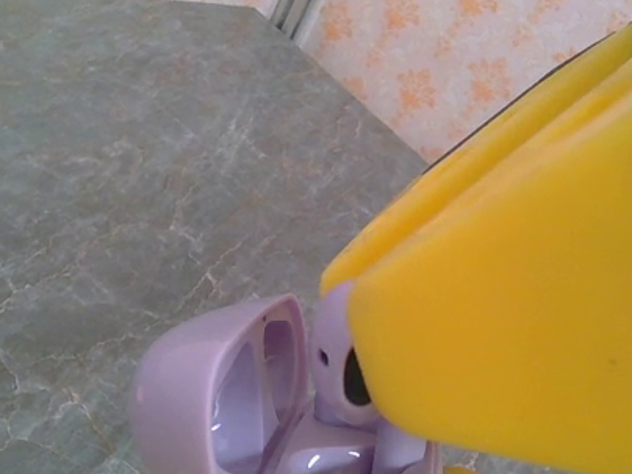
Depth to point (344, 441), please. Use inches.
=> About 2.9 inches.
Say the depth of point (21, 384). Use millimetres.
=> About 288 millimetres.
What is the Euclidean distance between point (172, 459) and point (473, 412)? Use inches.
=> About 1.2 inches.
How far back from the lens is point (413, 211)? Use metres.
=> About 0.079 metres.
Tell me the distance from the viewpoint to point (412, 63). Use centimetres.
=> About 74.0 centimetres.
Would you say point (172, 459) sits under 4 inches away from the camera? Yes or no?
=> Yes.
